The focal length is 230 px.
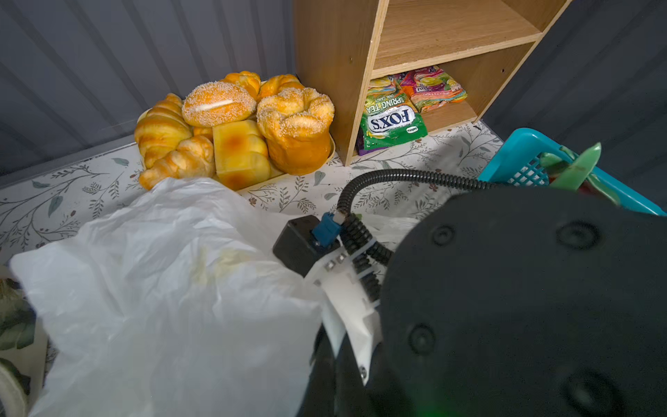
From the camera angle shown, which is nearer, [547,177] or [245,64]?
[547,177]

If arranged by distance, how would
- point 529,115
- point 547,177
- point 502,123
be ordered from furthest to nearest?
1. point 502,123
2. point 529,115
3. point 547,177

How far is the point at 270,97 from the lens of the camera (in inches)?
14.42

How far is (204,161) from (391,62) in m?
0.299

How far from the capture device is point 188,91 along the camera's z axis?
0.436 m

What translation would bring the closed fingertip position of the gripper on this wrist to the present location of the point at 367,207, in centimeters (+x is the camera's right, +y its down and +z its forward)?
(5.7, -5.3, 30.2)

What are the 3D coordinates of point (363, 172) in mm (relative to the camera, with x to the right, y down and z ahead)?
(54, -62, 426)

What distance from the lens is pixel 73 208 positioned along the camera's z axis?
347 mm

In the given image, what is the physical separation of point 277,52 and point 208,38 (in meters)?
0.126

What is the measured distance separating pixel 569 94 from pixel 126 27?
72.9 cm

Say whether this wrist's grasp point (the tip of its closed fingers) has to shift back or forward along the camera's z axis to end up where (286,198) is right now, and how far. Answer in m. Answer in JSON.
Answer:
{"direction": "forward", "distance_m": 0.294}

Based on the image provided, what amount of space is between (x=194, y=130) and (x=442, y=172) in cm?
44.8

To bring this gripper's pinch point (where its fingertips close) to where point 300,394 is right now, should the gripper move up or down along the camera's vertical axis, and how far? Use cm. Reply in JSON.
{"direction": "down", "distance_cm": 6.6}

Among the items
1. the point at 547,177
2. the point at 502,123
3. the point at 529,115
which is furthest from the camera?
the point at 502,123

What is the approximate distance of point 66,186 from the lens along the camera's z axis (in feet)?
1.182

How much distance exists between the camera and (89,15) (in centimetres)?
30.3

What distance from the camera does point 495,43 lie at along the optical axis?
0.332 meters

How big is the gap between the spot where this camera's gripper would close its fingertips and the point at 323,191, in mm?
318

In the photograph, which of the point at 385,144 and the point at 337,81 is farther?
the point at 385,144

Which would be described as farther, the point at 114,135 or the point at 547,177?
the point at 114,135

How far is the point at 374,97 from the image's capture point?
40.8 cm

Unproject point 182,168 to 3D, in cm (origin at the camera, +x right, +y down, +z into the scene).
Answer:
(-22.3, -5.5, 34.4)

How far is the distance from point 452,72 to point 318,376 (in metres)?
0.609

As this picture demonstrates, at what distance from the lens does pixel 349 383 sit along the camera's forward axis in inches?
2.61

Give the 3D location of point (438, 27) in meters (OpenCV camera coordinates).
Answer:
(0.151, -0.243, 0.334)

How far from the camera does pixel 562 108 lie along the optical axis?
440 millimetres

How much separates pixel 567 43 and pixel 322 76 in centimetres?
42.6
